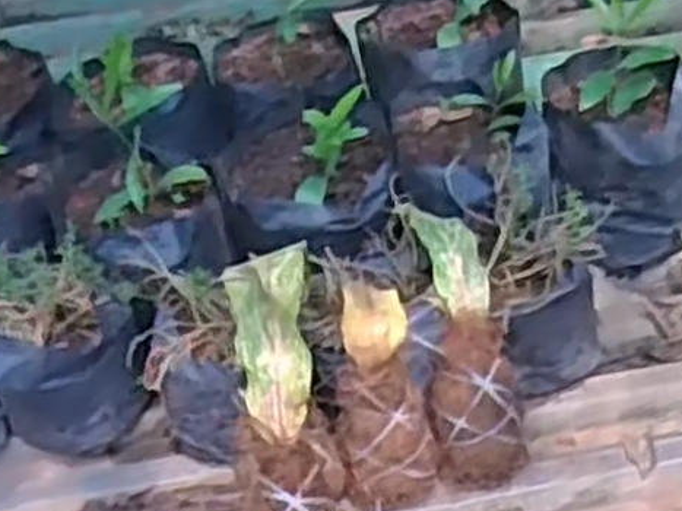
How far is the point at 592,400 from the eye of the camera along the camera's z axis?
0.954m

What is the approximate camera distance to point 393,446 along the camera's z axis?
0.888m

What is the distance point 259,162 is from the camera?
42.27 inches

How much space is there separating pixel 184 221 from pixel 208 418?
0.594ft

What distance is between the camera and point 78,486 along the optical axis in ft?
3.200

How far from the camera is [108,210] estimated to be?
1027 millimetres

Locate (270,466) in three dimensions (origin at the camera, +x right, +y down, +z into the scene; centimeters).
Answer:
(-5.1, 15.6, 84.4)

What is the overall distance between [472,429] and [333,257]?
19.5cm

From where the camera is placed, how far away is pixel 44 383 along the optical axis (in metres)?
0.968

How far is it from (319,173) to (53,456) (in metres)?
0.341

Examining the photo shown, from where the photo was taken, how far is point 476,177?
1010 millimetres

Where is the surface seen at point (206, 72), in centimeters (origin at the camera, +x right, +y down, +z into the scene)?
(-12.7, -17.3, 115.3)

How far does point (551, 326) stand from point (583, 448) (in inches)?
4.31

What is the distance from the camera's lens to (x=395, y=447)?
0.889 m

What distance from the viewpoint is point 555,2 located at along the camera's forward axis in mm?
1458

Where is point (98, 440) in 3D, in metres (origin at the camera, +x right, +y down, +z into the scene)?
(-0.206, 0.159, 0.993)
